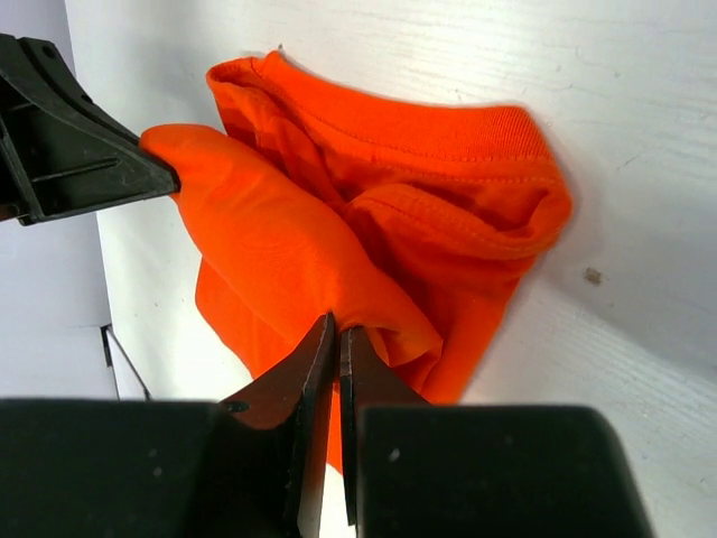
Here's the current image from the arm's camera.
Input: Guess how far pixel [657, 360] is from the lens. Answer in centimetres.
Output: 14.2 centimetres.
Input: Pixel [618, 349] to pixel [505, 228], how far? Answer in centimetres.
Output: 5.8 centimetres.
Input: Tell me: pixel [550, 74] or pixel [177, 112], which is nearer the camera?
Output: Pixel [550, 74].
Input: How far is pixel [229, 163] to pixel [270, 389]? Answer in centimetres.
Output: 16.7 centimetres.
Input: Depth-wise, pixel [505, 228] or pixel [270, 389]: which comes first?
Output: Pixel [270, 389].
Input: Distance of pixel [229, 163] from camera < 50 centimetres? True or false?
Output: True.
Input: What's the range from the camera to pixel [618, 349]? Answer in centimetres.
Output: 15.0 centimetres.
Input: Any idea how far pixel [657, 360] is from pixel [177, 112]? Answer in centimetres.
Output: 38.8 centimetres.
